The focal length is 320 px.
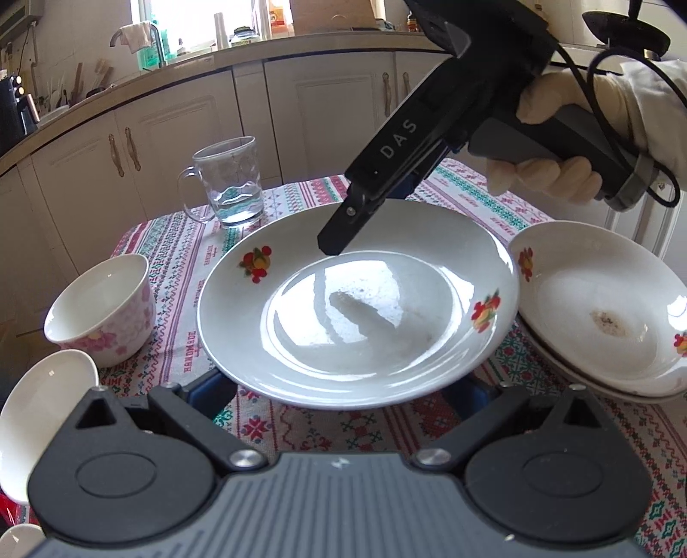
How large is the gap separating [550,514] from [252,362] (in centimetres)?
12.9

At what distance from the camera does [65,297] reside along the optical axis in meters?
0.208

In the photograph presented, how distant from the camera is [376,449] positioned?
14.8 cm

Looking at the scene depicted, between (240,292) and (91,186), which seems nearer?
(240,292)

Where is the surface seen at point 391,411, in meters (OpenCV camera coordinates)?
(0.028, 0.066, 0.164)

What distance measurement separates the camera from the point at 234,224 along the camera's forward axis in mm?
364

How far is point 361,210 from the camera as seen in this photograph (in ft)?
0.521

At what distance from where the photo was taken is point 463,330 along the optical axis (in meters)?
0.148

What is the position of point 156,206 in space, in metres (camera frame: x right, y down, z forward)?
(-0.567, -0.256, 0.850)

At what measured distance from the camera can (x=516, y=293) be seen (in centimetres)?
12.1

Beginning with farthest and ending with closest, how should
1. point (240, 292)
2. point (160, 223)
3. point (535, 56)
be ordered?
1. point (160, 223)
2. point (240, 292)
3. point (535, 56)

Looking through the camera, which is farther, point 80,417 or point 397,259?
point 397,259

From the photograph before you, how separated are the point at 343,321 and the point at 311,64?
84.4 centimetres

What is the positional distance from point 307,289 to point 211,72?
2.678 feet

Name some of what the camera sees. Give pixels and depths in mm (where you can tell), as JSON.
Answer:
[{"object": "glass mug", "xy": [232, 185]}, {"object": "large white plate", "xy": [357, 309], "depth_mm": 178}, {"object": "small white dish", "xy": [43, 412]}, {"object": "pink-flowered bowl", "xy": [101, 309], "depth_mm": 233}]

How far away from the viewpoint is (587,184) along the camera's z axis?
0.133 metres

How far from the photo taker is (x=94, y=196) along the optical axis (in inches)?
29.75

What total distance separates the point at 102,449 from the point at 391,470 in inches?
2.44
